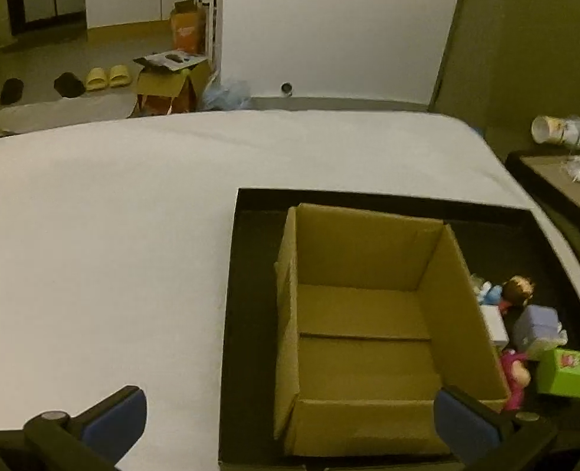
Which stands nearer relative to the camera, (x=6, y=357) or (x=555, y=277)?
(x=6, y=357)

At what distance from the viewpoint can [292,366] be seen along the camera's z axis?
276 millimetres

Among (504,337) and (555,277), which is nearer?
(504,337)

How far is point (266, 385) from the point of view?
1.199 feet

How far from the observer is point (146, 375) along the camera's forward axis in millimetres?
365

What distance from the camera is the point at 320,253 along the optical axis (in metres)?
0.427

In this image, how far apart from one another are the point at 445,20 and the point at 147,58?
1206 mm

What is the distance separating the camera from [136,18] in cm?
242.2

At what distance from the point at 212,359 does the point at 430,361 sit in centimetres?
20.5

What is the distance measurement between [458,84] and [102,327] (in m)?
1.668

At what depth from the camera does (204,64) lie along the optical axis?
165.6cm

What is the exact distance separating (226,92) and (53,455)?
1594mm

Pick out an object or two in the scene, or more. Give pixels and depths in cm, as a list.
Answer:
- green cube [566, 374]: 34.9 cm
- empty cardboard box [369, 327]: 41.5 cm
- brown-haired figurine [516, 290]: 45.4 cm
- pink figurine [518, 374]: 35.9 cm
- lilac cube [537, 324]: 39.6 cm
- black tray [251, 244]: 50.5 cm

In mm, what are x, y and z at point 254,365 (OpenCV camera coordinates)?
(-32, 115, 380)

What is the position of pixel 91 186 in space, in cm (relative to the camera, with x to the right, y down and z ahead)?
(-27.7, -7.4, 57.1)

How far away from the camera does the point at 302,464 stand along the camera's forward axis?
303mm

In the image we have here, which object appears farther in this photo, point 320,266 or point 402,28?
point 402,28

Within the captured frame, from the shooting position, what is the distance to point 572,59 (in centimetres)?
83.2
